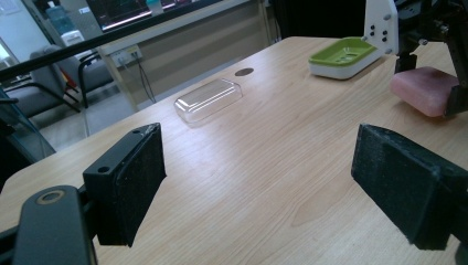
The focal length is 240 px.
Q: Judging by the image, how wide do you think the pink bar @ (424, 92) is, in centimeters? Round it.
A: My estimate is 7 centimeters.
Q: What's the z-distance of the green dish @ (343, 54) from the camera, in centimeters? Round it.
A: Around 51 centimeters.
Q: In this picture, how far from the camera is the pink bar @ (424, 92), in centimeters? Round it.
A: The depth is 27 centimeters.
